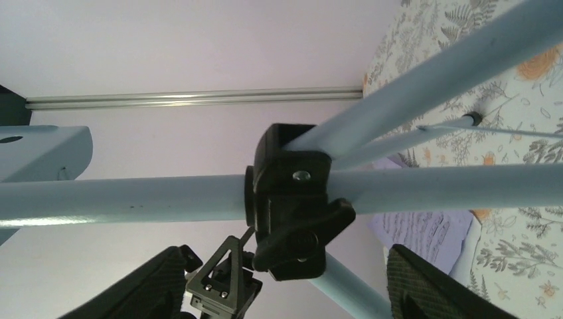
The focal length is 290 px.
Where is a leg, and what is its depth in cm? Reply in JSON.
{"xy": [524, 31], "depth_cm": 6.6}
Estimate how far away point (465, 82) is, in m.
0.073
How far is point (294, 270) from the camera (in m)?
0.103
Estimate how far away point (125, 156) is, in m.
0.783
